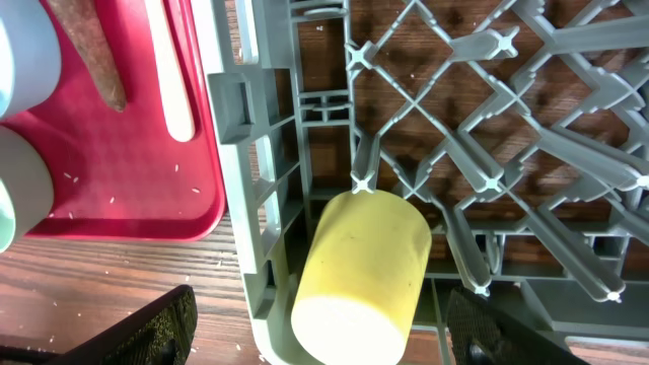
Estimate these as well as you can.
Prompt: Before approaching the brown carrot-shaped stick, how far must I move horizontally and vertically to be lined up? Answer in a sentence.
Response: The move is 16.2 cm left and 7.6 cm up.

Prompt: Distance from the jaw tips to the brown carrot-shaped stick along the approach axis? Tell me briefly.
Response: About 16.5 cm, forward only.

